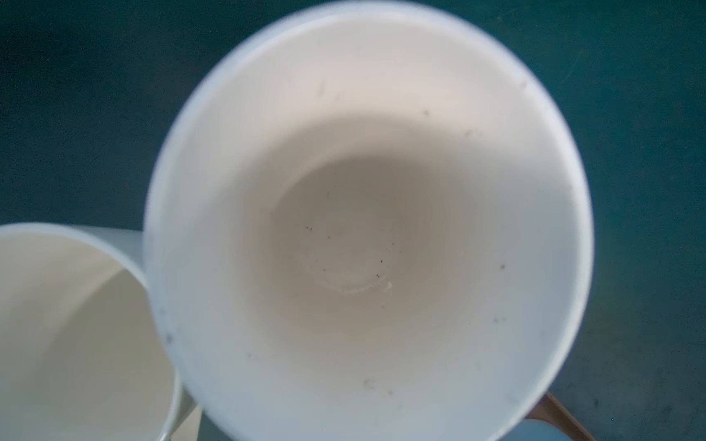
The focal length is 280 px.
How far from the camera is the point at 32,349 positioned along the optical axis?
101mm

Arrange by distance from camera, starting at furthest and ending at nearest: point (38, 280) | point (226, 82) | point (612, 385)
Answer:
point (612, 385), point (38, 280), point (226, 82)

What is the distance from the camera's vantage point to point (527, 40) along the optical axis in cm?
20.1

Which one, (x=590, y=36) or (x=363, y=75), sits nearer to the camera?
(x=363, y=75)

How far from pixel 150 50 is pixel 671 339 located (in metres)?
0.410

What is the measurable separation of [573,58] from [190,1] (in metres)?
0.256

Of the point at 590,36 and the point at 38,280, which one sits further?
the point at 590,36

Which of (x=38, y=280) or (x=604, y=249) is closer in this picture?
(x=38, y=280)

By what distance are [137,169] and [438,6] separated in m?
0.221

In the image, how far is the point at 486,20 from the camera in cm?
20.1

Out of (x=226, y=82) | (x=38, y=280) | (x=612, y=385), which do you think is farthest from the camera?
(x=612, y=385)

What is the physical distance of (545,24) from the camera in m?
0.202

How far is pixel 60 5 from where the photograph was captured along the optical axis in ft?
0.632

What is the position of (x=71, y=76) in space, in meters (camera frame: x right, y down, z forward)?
(-0.176, -0.083, 0.190)

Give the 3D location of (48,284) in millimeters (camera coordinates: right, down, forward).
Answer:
(-112, 22, 102)

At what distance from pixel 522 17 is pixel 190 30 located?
219mm

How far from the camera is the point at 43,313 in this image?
104 millimetres

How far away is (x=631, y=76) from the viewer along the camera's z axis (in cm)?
20.2

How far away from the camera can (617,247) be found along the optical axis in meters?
0.194

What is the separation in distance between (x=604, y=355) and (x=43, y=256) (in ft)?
1.033

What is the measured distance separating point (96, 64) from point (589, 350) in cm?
38.0

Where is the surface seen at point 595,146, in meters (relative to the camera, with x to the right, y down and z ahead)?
(0.172, -0.047, 0.198)

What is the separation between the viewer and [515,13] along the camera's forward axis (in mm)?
202
